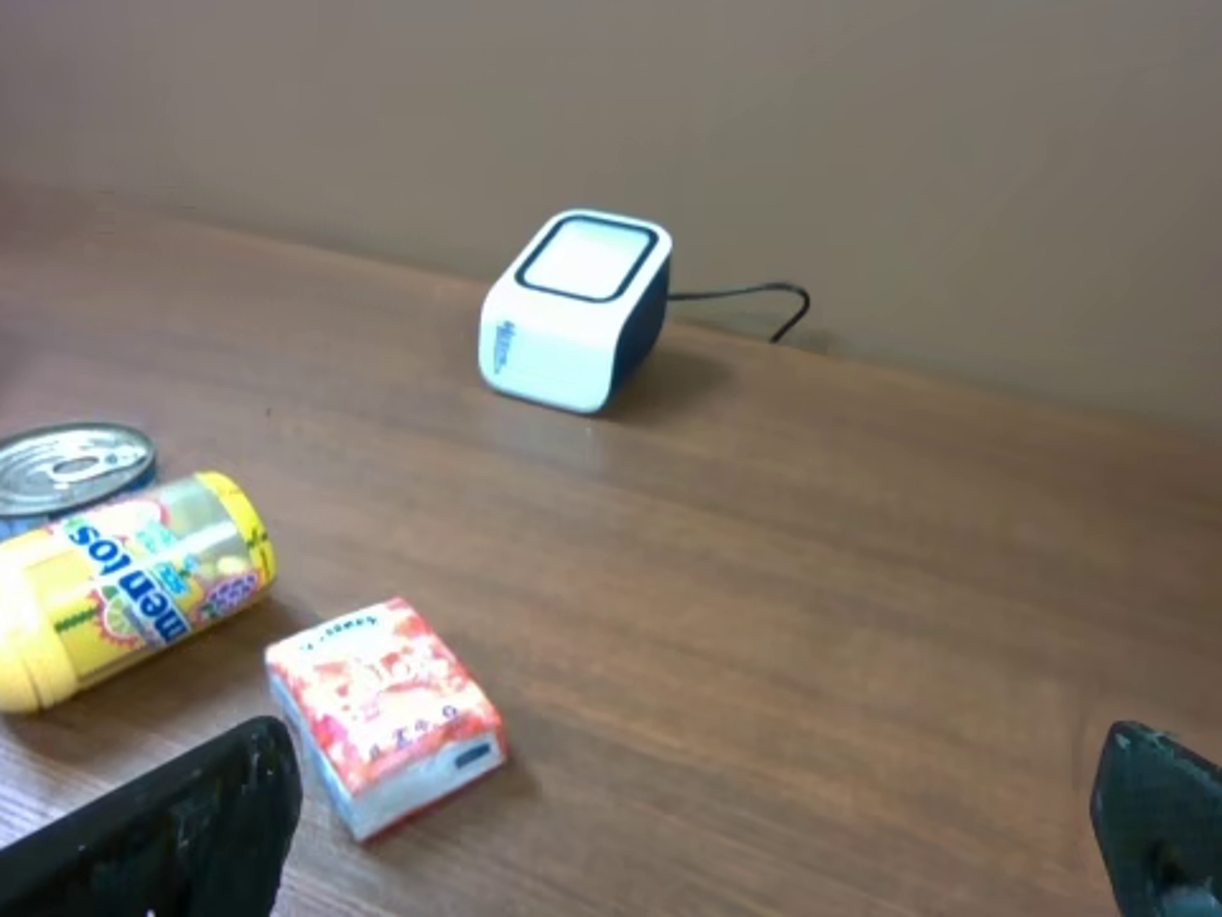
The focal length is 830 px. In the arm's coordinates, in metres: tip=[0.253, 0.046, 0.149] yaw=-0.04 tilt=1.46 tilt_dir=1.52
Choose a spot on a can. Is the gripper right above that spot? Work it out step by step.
Can: pixel (52, 469)
Where the gripper would land: below the picture
Offset right in the picture ≈ -0.267 m
Offset up in the picture ≈ 0.231 m
Picture right, in the arm's axes = (cos(yaw), sin(yaw)) = (cos(-0.04), sin(-0.04)) = (0.999, -0.040)
Picture up, in the arm's axes = (-sin(yaw), cos(yaw)) = (0.040, 0.999)
Move = offset right × picture right + offset up × picture up = -0.267 × (0.999, -0.040) + 0.231 × (0.040, 0.999) = (-0.257, 0.241) m
Goal = tip + move = (0.253, 0.046) + (-0.257, 0.241) = (-0.004, 0.287) m
Length of the move = √((-0.257)² + 0.241²) = 0.352 m
Lined up (within 0.02 m)? 0.352 ≥ 0.02, so no
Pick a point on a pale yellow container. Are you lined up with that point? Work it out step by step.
Pale yellow container: pixel (70, 599)
Where the gripper would land: below the picture
Offset right in the picture ≈ -0.197 m
Offset up in the picture ≈ 0.140 m
Picture right, in the arm's axes = (cos(yaw), sin(yaw)) = (cos(-0.04), sin(-0.04)) = (0.999, -0.040)
Picture up, in the arm's axes = (-sin(yaw), cos(yaw)) = (0.040, 0.999)
Move = offset right × picture right + offset up × picture up = -0.197 × (0.999, -0.040) + 0.140 × (0.040, 0.999) = (-0.191, 0.148) m
Goal = tip + move = (0.253, 0.046) + (-0.191, 0.148) = (0.062, 0.194) m
Length of the move = √((-0.191)² + 0.148²) = 0.242 m
Lined up (within 0.02 m)? 0.242 ≥ 0.02, so no
